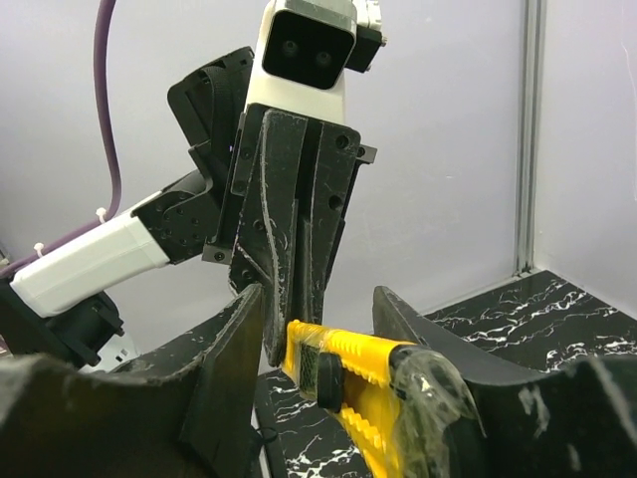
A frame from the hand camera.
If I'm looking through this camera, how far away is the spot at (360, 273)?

858 mm

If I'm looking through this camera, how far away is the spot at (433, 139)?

789 mm

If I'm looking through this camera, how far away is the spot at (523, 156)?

858 mm

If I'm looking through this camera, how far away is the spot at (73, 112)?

585 mm

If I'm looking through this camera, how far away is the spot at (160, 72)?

604 mm

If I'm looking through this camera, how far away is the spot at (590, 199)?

763 mm

